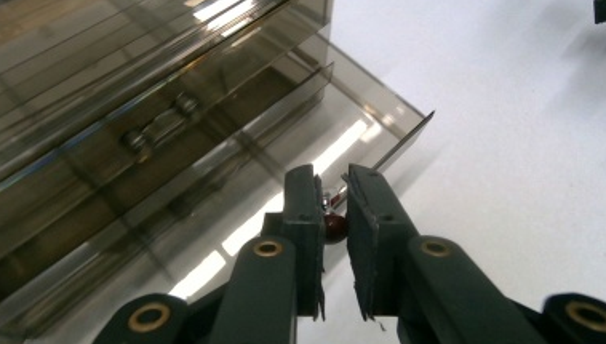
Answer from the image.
whats closer to the camera pixel column 568, row 253 or pixel column 541, row 141

pixel column 568, row 253

What's the depth to pixel column 406, row 207 (cm)? Just the number.

22

Say the depth of pixel column 472, row 23. Measure in cm. Just the number.

32

Pixel column 474, row 218 or pixel column 546, row 64: which one is nearer the camera?

pixel column 474, row 218

